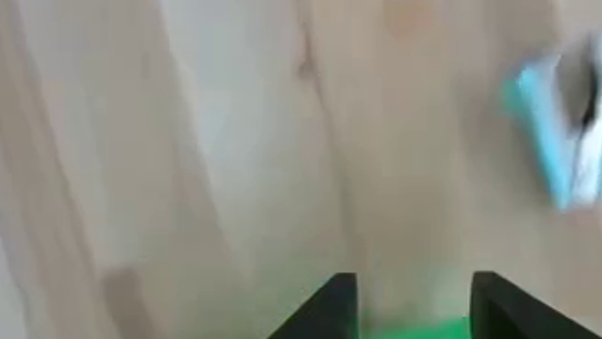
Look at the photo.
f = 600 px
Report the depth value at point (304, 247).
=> Approx. 0.211 metres
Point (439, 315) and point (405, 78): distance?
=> Approx. 0.087 metres
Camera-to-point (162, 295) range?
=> Approx. 0.211 metres
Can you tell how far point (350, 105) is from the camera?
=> Approx. 0.210 metres
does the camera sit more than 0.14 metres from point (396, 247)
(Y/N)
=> Y
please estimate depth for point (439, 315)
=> Approx. 0.213 metres
